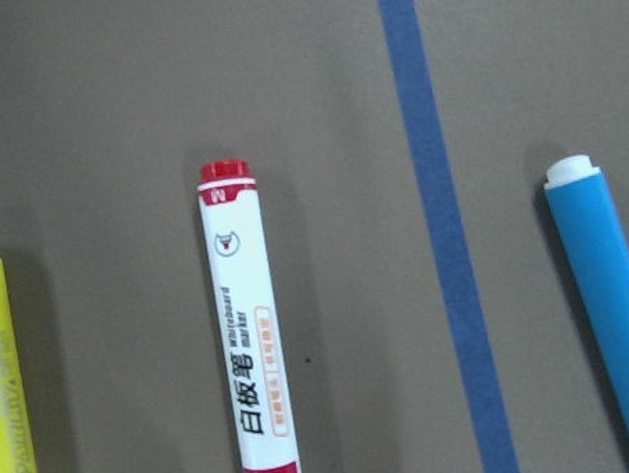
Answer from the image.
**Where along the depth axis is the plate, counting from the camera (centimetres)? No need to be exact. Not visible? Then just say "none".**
none

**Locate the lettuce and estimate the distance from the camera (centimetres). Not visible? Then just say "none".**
none

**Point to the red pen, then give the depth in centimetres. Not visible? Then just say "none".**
<255, 387>, 16 centimetres

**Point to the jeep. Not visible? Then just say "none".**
none

